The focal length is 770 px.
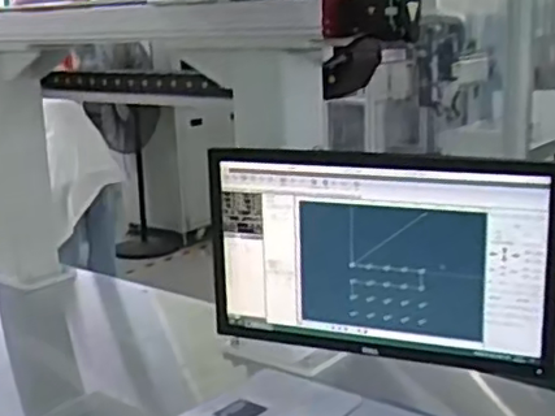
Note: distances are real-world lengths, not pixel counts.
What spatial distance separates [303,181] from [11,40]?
0.994 metres

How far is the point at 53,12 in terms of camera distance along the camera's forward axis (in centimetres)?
163.2

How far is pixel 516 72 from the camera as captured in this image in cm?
241.7

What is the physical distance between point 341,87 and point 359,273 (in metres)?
0.482

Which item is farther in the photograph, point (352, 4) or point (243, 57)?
point (243, 57)

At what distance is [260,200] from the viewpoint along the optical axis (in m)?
1.028

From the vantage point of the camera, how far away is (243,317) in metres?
1.080

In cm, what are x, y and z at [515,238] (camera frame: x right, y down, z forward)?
(27.9, 3.6, 89.7)

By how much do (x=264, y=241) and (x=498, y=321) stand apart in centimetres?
32.0

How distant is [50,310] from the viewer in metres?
1.888

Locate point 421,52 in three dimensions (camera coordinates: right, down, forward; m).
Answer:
(0.517, -0.557, 2.747)

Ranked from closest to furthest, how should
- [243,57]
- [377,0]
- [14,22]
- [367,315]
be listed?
[367,315] < [377,0] < [243,57] < [14,22]

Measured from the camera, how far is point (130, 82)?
1.688 m

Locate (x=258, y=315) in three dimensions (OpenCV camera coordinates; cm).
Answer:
(-2.7, 14.9, 106.7)

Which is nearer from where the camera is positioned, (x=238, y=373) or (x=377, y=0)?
(x=377, y=0)

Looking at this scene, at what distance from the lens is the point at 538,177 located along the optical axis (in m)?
0.877

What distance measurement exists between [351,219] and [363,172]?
6.6 centimetres

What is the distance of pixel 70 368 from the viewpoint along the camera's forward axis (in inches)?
74.18

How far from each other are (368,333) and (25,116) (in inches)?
44.42

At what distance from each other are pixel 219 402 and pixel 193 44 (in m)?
0.626

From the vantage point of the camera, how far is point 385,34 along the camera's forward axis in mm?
1148

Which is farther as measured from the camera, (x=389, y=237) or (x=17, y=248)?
(x=17, y=248)

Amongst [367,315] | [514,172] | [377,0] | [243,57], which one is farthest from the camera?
[243,57]
